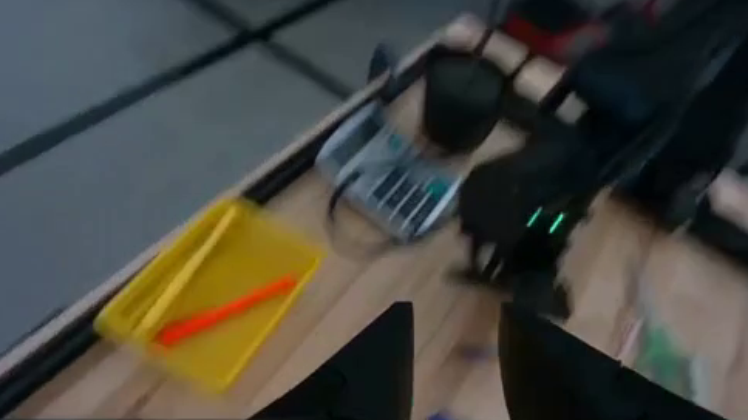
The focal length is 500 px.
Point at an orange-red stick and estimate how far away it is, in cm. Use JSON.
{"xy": [178, 331], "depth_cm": 42.6}
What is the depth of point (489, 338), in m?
0.511
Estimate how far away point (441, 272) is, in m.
0.543
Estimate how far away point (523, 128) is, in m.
0.717
